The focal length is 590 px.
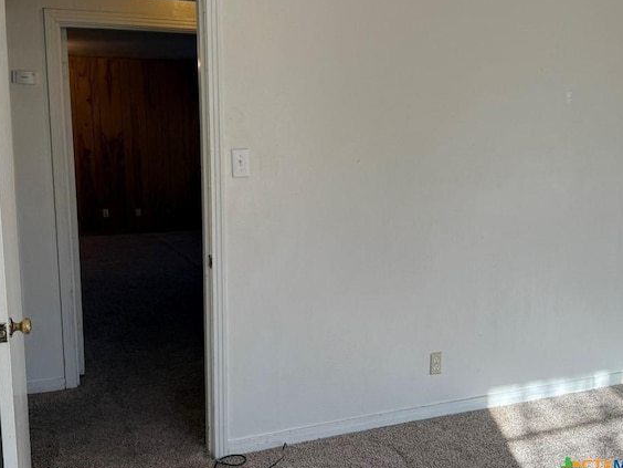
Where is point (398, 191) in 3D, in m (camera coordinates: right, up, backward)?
(0.39, 0.19, -2.67)

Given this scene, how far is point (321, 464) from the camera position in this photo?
8.19ft

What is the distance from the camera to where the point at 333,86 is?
2.49 metres

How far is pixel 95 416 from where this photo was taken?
9.56 feet

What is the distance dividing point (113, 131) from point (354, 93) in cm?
624

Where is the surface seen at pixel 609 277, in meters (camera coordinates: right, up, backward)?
(1.63, -0.23, -3.22)

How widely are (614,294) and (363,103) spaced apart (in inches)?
72.8

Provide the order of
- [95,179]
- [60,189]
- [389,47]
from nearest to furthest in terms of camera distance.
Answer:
1. [389,47]
2. [60,189]
3. [95,179]

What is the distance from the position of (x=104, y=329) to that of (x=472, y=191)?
283 cm

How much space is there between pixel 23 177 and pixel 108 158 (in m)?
5.23

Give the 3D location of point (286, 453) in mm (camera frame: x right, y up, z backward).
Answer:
(-109, -963, -2591)

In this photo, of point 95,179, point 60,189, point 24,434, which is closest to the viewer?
point 24,434

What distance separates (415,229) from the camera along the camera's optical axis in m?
2.73

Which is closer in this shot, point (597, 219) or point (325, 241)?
point (325, 241)

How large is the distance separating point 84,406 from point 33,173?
1239 millimetres

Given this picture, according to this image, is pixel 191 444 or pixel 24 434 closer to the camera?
pixel 24 434

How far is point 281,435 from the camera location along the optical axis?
8.70ft

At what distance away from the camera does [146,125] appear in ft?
26.7

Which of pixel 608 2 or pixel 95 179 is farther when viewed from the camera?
pixel 95 179

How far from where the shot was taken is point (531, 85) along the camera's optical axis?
285 cm

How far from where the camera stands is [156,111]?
817cm

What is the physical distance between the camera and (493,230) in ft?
9.48

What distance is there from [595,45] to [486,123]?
0.76 meters
